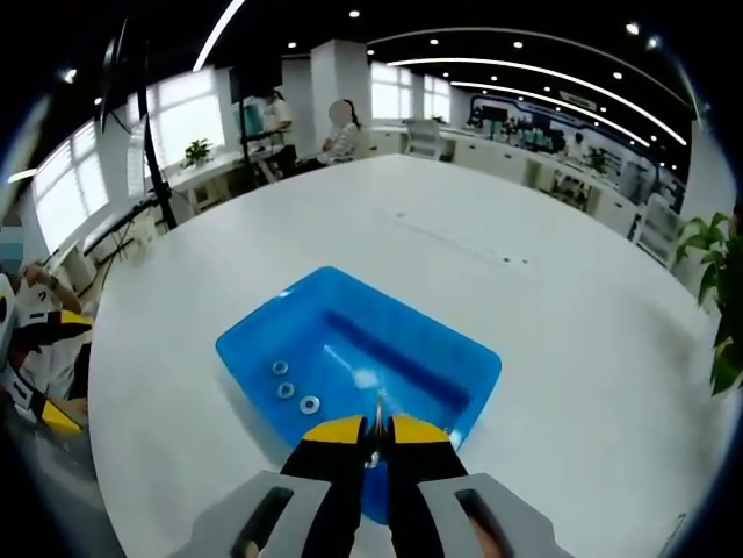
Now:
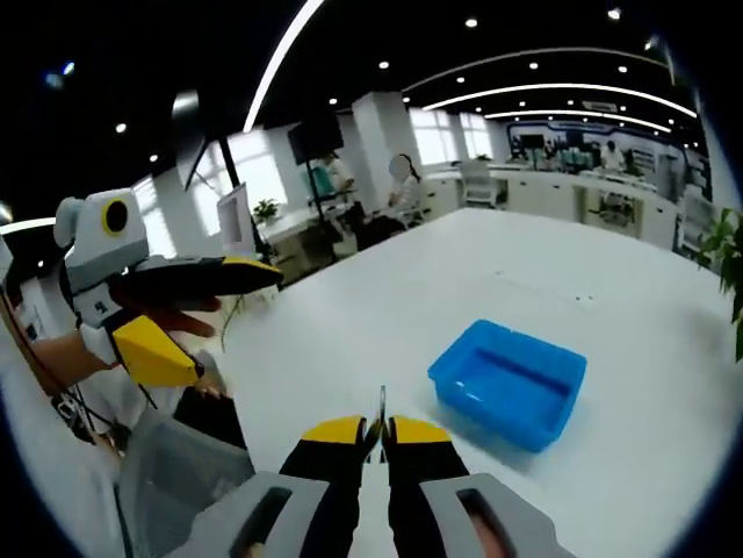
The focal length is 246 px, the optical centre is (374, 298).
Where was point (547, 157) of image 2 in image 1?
[506, 132]
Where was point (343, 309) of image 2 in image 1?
[205, 251]
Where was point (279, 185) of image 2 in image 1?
[219, 126]
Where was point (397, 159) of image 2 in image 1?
[339, 104]
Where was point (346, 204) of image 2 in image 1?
[278, 146]
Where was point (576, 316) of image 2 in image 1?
[501, 283]
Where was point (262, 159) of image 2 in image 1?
[207, 99]
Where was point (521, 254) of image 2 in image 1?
[442, 200]
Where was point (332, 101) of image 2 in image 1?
[291, 45]
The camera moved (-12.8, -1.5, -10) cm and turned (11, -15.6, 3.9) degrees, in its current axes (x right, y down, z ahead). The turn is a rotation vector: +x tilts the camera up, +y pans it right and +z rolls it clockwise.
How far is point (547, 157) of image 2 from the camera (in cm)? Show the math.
Same point in image 1: (506, 132)
Lens distortion: too large to triangulate
Estimated depth ≈ 350.2 cm
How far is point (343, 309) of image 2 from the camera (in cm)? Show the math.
Same point in image 1: (205, 251)
Lens distortion: too large to triangulate
Estimated depth ≈ 53.7 cm
